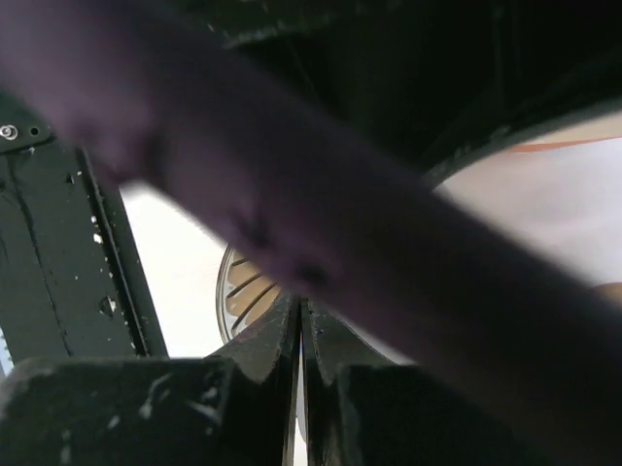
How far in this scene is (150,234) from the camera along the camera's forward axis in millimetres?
357

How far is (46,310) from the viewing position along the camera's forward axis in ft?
1.168

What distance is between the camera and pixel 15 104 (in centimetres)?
34.0

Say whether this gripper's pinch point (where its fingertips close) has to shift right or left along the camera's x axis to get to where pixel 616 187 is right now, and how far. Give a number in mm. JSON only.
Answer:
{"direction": "right", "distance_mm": 289}

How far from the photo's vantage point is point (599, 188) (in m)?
0.351

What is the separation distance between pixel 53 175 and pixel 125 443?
1.307 feet

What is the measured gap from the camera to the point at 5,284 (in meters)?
0.354

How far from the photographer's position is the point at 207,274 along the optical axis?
14.15 inches

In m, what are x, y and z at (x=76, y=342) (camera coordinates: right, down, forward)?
(-0.224, 0.101, 0.360)

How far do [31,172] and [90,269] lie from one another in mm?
104

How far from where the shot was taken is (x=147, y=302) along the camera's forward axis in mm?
364

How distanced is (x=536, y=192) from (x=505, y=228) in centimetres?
4.4

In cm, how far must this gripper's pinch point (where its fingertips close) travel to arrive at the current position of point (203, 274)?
23.2

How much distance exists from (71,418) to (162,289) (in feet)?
1.162

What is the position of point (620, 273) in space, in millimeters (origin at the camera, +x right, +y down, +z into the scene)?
(294, 35, 357)

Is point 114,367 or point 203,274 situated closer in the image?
point 114,367

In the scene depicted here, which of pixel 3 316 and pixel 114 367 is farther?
pixel 3 316

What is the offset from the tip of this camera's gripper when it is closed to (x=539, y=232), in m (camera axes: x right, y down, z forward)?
(0.219, -0.024, 0.206)

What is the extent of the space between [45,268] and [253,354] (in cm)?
36.6

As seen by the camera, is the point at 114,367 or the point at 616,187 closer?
the point at 114,367

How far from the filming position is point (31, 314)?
1.168 ft

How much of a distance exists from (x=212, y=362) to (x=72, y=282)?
39.0cm

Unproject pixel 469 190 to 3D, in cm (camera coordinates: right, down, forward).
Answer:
(14.8, -4.2, 35.2)

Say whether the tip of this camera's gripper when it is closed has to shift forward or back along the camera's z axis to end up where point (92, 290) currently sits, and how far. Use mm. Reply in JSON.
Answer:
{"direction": "forward", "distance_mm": 210}

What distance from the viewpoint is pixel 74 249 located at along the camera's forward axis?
355 millimetres
